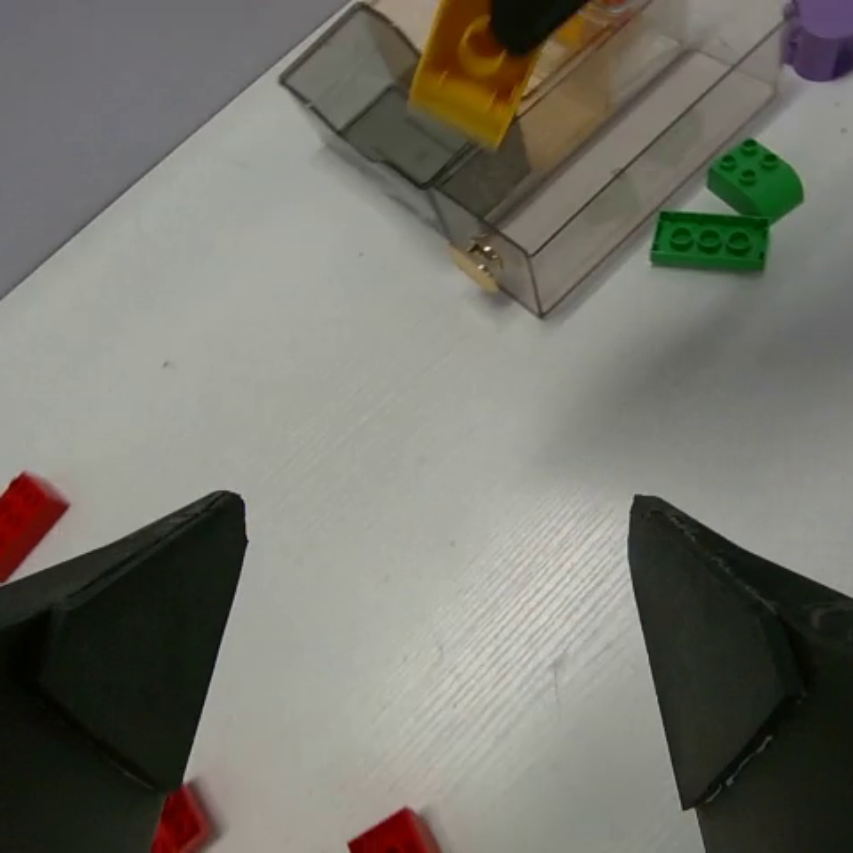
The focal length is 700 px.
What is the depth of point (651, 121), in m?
0.461
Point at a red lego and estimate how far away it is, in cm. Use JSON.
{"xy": [18, 519], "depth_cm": 43.1}
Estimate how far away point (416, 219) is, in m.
0.474
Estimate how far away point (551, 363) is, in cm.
41.0
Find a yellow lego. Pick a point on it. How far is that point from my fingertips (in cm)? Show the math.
Where the fingertips would meet: pixel (432, 512), depth ≈ 14.9 cm
Yellow lego: pixel (468, 80), depth ≈ 21.9 cm
Ahead = object depth - fingertip depth = 21.9 - 14.9 = 7.0 cm
Right of the fingertips ≈ 0.9 cm
Down from the fingertips ≈ -12.8 cm
Distance = √(ahead² + right² + down²) = √(7.0² + 0.9² + (-12.8)²) = 14.6 cm
